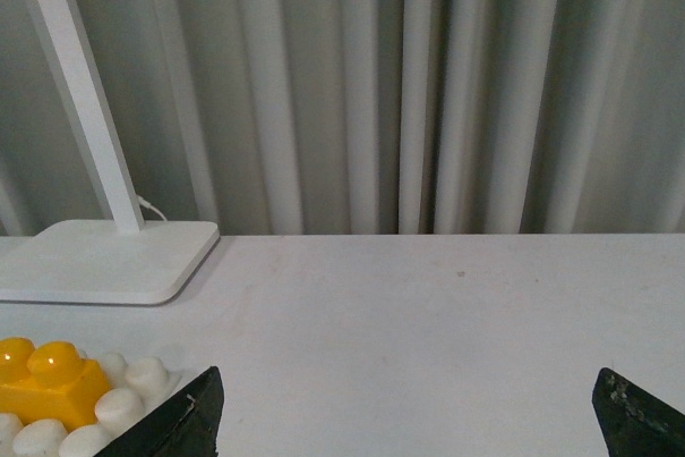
in the cam frame, jaws up or down toward the yellow block near x=46, y=382
=> Down
Is the yellow block near x=46, y=382 positioned to the left or right of the gripper in this frame?
=> Left
Tell me how far into the scene the yellow block near x=46, y=382 sits, measured from the camera.
=> Approx. 0.263 metres
